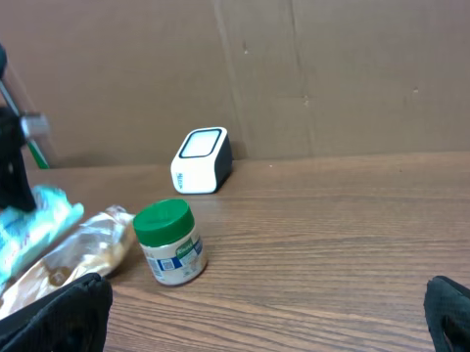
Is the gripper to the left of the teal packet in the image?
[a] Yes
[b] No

b

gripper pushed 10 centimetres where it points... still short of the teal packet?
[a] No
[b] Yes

b

